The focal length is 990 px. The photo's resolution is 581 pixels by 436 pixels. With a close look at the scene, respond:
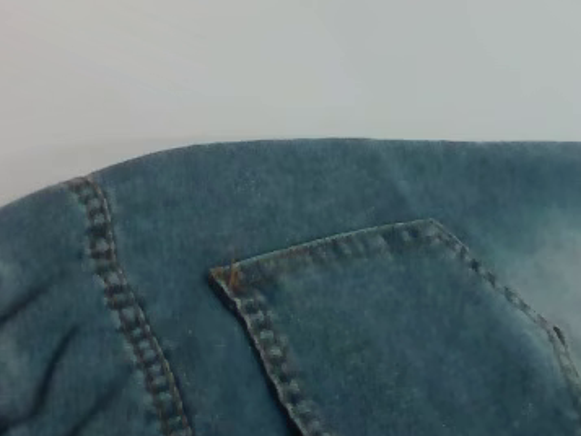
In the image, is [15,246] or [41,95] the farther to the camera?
[41,95]

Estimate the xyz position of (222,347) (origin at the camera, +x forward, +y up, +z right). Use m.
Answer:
(0.311, -0.041, -0.022)

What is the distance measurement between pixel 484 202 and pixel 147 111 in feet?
0.490

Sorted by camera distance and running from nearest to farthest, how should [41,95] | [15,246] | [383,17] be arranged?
[15,246] < [41,95] < [383,17]

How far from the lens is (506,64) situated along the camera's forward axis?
20.62 inches

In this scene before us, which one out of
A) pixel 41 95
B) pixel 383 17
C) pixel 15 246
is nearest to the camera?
pixel 15 246

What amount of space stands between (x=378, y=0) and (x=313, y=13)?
0.049 meters

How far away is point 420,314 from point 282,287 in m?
0.058

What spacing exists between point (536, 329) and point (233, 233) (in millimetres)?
133

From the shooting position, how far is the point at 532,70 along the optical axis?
0.532 m

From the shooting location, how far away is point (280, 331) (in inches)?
12.86

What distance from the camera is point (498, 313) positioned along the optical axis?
38.5 centimetres

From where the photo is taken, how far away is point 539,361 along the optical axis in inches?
14.83

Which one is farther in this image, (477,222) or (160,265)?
(477,222)

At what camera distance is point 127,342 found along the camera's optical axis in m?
0.294

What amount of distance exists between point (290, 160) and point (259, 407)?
106mm

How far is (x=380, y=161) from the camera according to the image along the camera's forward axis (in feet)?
1.323

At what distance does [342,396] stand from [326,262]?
5.4cm

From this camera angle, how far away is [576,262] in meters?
0.433

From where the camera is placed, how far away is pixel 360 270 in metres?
0.362

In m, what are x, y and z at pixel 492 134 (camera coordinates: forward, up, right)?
(0.477, 0.040, 0.096)

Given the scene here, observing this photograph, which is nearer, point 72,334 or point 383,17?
point 72,334

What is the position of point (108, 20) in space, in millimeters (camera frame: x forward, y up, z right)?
(393, 76, -70)
